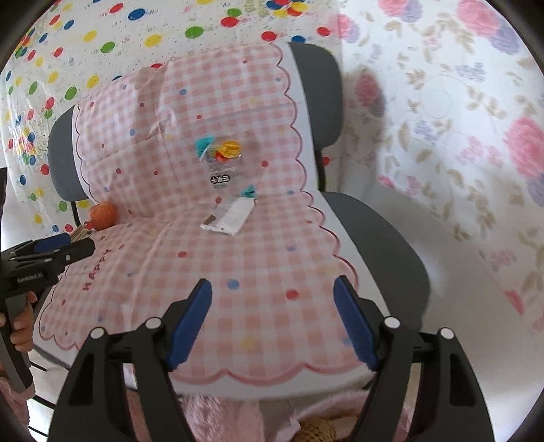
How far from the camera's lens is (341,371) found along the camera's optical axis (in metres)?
0.16

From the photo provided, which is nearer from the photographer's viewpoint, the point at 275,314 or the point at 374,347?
the point at 374,347

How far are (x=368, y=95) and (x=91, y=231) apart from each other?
876 millimetres

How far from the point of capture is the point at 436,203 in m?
0.39

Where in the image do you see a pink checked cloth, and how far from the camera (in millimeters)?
(238, 266), 277 millimeters

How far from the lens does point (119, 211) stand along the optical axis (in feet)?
1.44

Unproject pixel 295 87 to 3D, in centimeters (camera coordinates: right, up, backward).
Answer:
(5.0, 28.9, -35.3)

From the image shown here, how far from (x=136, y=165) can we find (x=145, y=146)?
0.05m

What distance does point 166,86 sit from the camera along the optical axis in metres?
0.32

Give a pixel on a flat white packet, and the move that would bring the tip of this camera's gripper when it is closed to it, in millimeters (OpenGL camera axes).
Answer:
[232, 214], offset (-71, 64, -242)

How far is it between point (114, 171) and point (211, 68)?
31.2 centimetres

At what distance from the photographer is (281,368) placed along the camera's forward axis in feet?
0.56

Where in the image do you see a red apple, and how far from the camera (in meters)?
[102, 215], 0.388 meters

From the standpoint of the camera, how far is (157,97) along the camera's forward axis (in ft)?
1.06

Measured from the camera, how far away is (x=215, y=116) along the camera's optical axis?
36.1 centimetres

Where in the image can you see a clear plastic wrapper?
(222, 164)

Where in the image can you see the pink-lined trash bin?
(316, 424)

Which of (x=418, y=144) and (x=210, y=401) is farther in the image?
(x=418, y=144)

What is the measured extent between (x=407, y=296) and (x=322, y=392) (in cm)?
14.7

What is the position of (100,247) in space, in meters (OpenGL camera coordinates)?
(-0.365, -0.037, -0.339)

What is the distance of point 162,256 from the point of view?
0.955ft

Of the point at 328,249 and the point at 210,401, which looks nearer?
the point at 210,401
